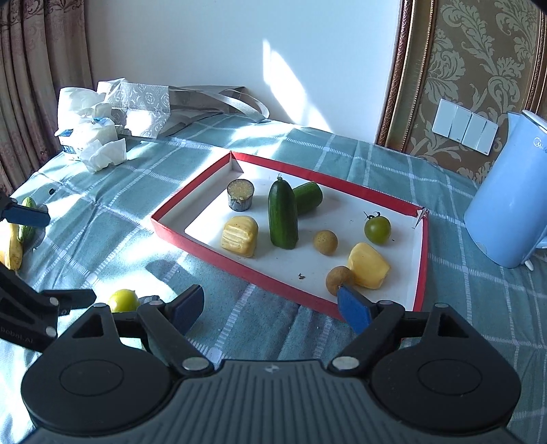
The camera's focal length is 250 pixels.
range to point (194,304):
11.4 cm
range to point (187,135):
50.1 cm
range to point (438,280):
27.1 cm
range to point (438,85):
42.2 cm
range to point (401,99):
47.7 cm
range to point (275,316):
24.0 cm
